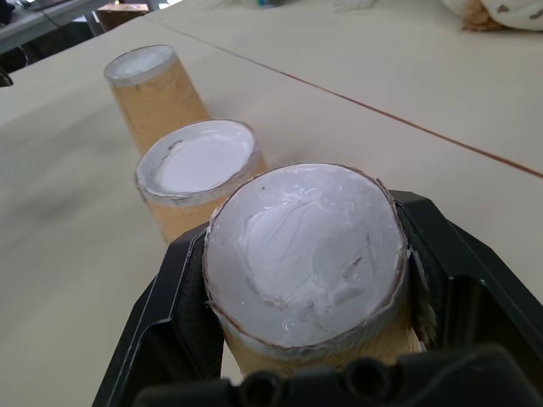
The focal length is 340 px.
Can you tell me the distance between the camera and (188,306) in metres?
0.065

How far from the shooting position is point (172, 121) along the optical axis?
0.239 meters

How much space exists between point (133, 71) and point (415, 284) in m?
0.219

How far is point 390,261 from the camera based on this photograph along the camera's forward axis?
0.065 metres

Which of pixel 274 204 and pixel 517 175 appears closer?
pixel 274 204

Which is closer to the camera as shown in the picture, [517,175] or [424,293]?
[424,293]

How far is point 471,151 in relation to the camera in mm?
237

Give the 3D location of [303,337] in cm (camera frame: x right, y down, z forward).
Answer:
(0.7, 2.5, 6.2)

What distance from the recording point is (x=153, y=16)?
1.986 ft

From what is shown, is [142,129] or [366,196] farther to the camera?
[142,129]

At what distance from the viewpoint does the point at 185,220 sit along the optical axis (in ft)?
0.442

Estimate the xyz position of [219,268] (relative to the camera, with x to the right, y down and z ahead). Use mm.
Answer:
(-11, 14, 74)

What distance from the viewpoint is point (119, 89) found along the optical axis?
22.6 cm

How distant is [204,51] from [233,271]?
1.423 ft

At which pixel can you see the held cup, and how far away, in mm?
(305,254), 72 mm

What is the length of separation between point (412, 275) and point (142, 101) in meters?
0.214

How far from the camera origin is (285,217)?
0.080m
